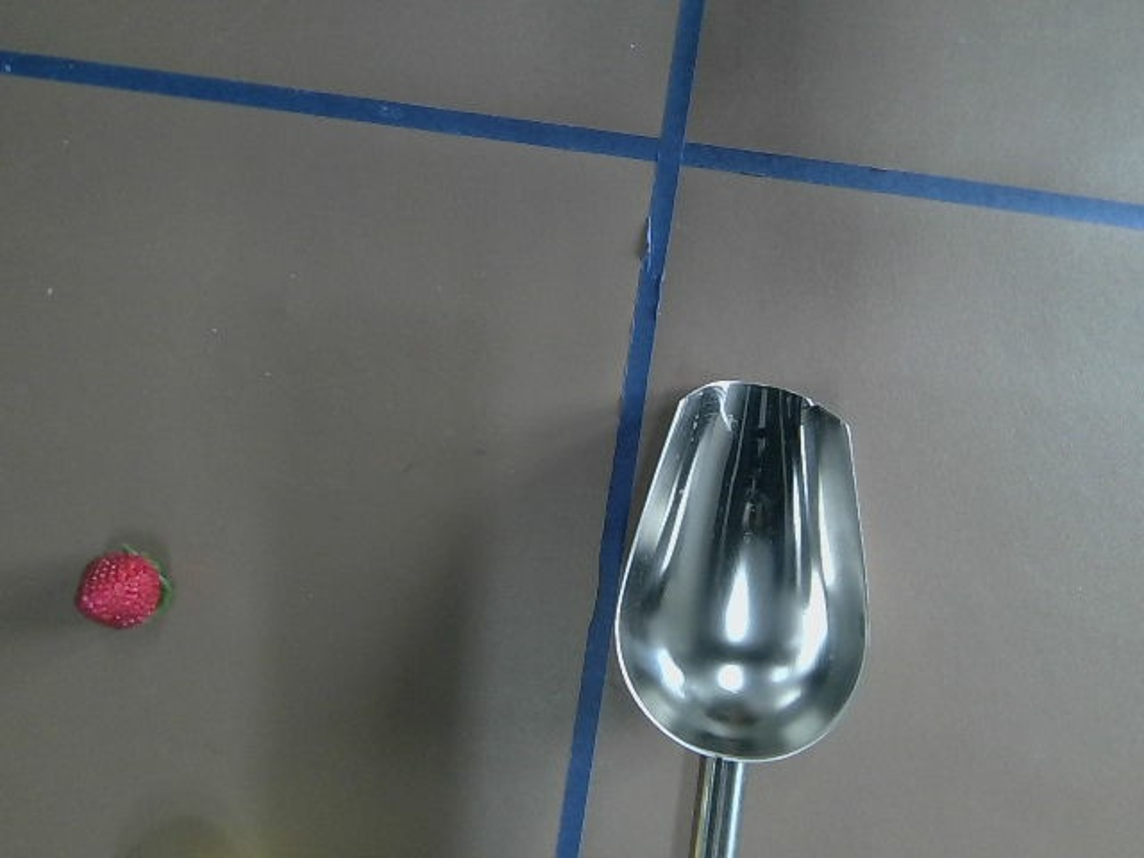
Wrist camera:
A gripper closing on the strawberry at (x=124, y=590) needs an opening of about 3.3 cm.
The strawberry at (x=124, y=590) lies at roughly 33.6 cm from the camera.
